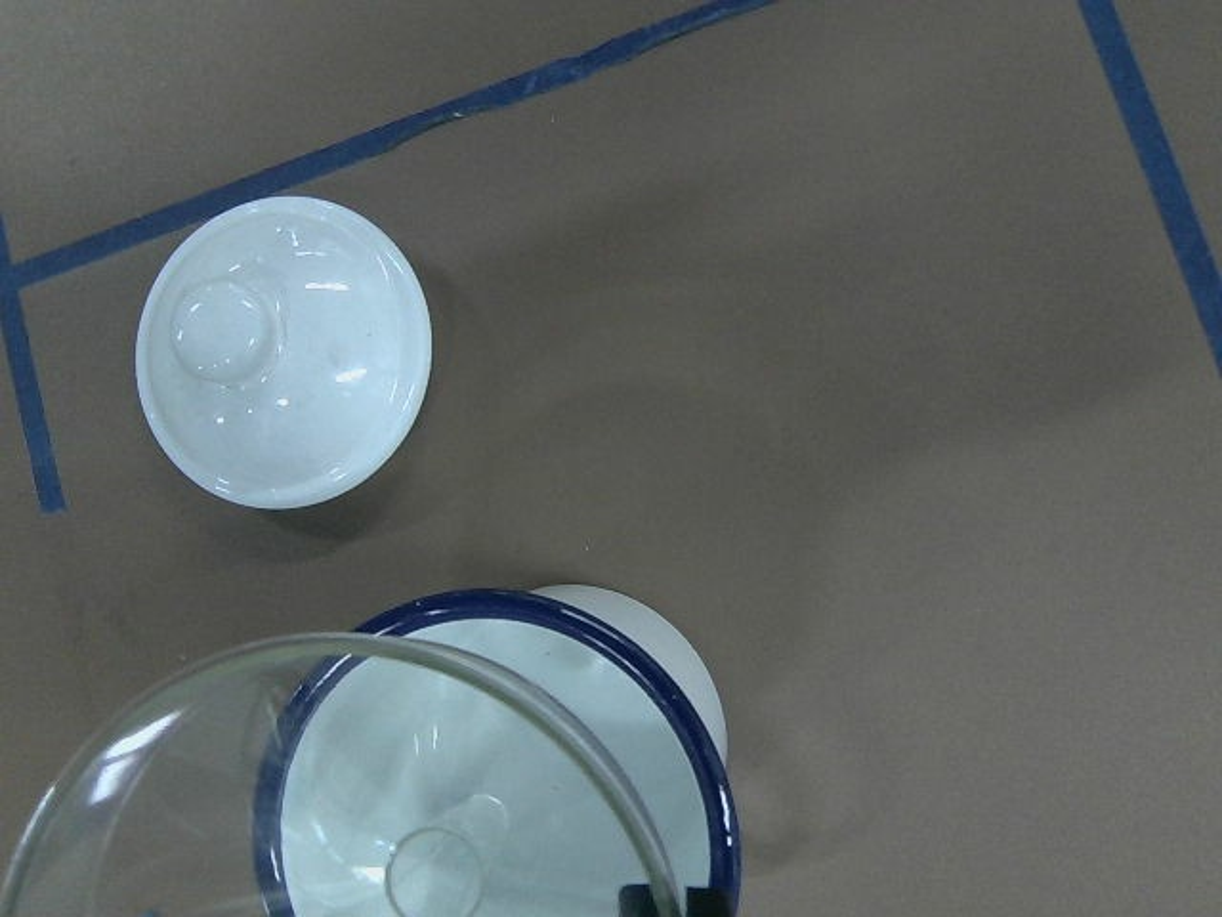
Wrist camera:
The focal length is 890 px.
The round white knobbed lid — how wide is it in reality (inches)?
3.7 inches.

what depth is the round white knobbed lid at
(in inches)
11.0 inches.

